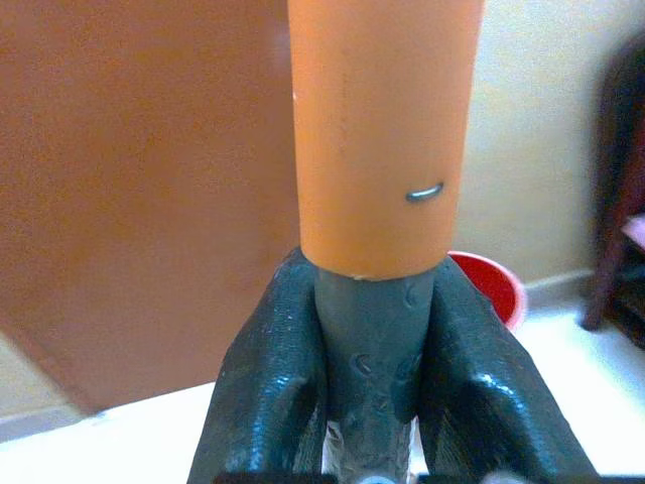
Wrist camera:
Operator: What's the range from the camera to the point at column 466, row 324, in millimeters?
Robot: 64
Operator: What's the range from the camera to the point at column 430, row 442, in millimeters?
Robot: 69
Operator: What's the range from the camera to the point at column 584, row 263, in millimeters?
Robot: 1025
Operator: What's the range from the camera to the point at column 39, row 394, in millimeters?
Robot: 935
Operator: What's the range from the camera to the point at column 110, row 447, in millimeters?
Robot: 932
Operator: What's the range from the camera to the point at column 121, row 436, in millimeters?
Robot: 950
